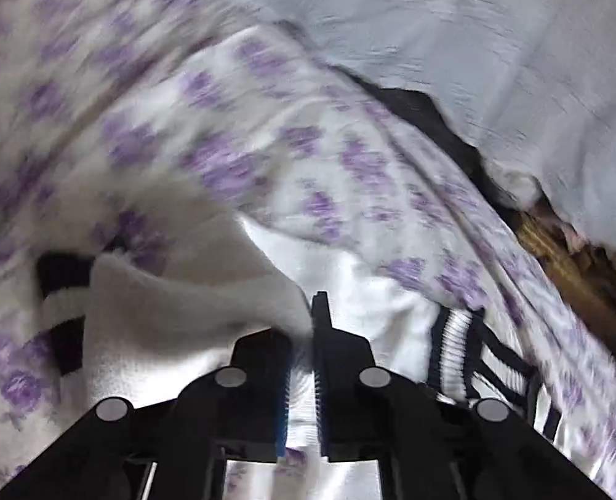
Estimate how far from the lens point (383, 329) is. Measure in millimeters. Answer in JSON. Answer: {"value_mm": 288}
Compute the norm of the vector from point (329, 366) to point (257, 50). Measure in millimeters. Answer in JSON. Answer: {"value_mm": 389}
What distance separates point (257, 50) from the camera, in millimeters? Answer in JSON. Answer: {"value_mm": 379}
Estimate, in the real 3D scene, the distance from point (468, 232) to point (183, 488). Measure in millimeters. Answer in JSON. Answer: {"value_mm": 433}
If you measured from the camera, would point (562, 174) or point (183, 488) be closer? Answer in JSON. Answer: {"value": "point (183, 488)"}
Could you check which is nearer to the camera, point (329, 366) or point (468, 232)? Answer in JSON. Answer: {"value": "point (329, 366)"}
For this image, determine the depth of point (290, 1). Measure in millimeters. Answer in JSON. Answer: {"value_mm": 483}
